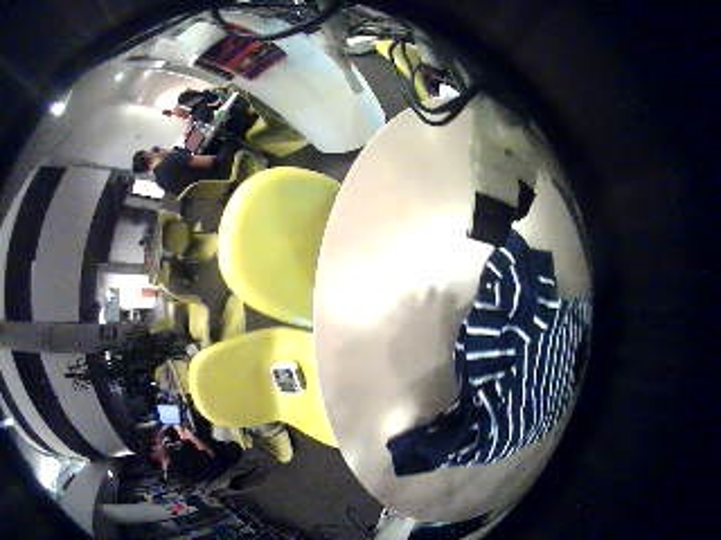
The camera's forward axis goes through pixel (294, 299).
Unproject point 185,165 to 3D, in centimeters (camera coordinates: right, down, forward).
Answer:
(-78.9, -99.0, 88.7)

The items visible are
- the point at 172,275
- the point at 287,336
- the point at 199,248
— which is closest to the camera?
the point at 287,336

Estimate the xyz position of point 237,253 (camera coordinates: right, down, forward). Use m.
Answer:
(-0.129, -0.108, 0.375)

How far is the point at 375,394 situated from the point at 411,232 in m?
0.24

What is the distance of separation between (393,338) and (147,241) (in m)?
6.64

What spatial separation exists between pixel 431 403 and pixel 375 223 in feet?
0.89

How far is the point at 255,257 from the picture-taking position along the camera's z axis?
0.40 metres

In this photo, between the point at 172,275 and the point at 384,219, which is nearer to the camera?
the point at 384,219

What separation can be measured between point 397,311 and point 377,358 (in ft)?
0.24

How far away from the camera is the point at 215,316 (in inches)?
88.88

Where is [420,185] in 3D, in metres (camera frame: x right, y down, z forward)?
(0.186, -0.168, 0.179)

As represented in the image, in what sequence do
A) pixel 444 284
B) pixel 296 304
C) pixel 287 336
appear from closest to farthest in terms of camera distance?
pixel 444 284 < pixel 296 304 < pixel 287 336

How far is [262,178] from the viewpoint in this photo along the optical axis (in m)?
0.36

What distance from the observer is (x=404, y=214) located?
199 millimetres

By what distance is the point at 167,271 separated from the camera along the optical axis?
2.65 m

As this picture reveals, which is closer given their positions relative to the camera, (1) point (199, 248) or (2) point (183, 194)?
(2) point (183, 194)

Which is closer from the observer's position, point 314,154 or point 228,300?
point 314,154

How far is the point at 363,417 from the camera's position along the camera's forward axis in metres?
0.22

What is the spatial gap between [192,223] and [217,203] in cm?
135.8

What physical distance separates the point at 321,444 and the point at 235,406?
100.0 centimetres

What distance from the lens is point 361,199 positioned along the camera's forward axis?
0.788 ft

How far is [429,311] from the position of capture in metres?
0.18

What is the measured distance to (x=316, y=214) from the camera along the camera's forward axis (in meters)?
0.44
